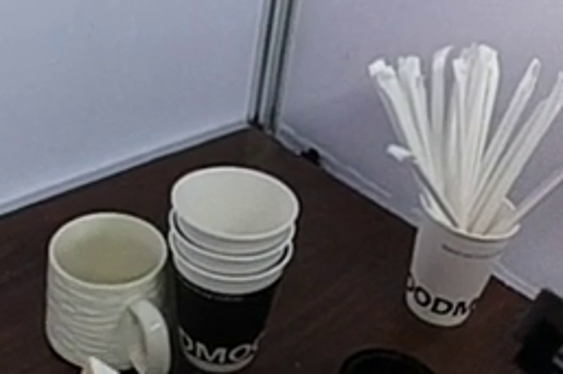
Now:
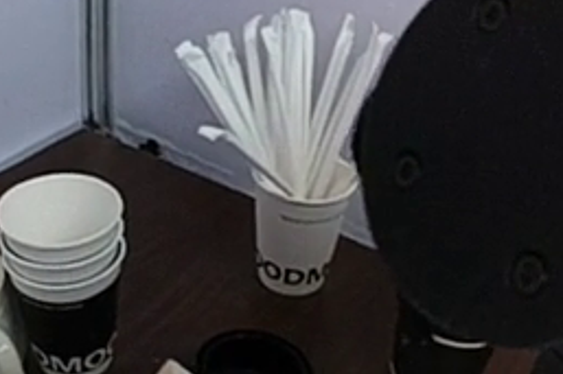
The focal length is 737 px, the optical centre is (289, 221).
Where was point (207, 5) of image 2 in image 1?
[390, 29]
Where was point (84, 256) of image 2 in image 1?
[252, 252]
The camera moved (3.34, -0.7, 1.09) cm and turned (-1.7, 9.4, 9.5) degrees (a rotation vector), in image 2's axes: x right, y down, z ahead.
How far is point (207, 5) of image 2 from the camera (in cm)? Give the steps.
In image 1: (390, 29)
Lens distortion: too large to triangulate
Depth ~ 78.0 cm
